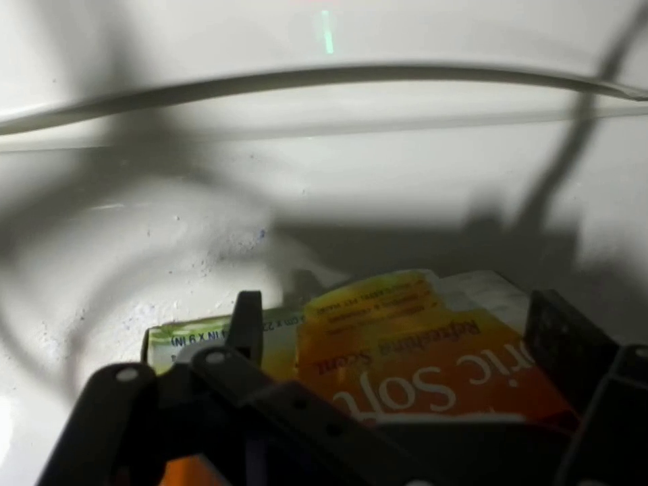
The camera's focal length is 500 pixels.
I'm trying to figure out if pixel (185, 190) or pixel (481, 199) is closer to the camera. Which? Pixel (185, 190).
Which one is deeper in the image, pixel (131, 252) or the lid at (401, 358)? Pixel (131, 252).
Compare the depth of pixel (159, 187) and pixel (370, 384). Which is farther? Pixel (159, 187).
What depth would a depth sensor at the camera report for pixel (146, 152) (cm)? 20.2 centimetres.
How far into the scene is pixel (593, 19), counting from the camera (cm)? 27.5 centimetres.
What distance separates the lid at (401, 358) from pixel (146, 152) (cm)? 13.0 centimetres.
